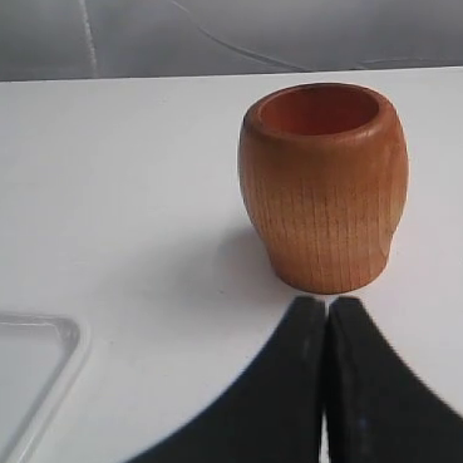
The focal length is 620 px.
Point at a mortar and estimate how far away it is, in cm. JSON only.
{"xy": [325, 187], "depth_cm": 34.1}
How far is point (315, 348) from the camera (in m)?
0.094
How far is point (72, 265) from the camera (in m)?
0.430
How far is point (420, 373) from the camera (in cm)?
34.1
